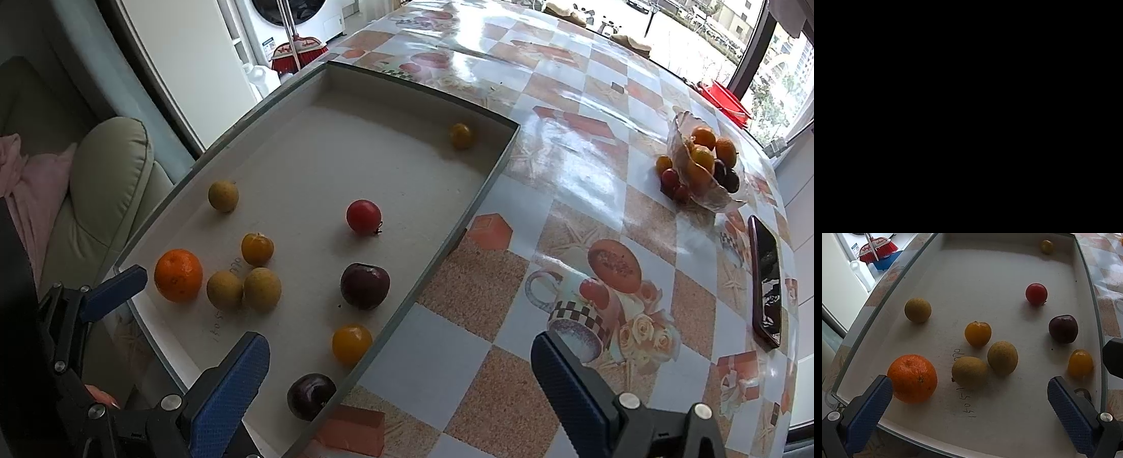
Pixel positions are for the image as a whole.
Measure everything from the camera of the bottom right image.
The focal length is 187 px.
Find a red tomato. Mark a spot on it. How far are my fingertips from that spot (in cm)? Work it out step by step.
Where the fingertips would meet: pixel (968, 372), depth: about 13.1 cm
Red tomato: pixel (1036, 293), depth: about 17.3 cm
Ahead = object depth - fingertip depth = 17.3 - 13.1 = 4.2 cm
Right of the fingertips: about 6.7 cm
Down from the fingertips: about -6.4 cm
Distance = sqrt(ahead^2 + right^2 + down^2) = sqrt(4.2^2 + 6.7^2 + (-6.4)^2) = 10.2 cm
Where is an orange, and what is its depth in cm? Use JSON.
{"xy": [911, 378], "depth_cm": 11.9}
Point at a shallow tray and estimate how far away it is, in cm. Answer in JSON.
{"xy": [1084, 286], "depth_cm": 17.6}
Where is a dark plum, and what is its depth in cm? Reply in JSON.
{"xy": [1063, 329], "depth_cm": 14.6}
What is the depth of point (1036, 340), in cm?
16.5
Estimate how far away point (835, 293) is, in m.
0.721
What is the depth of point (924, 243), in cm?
22.8
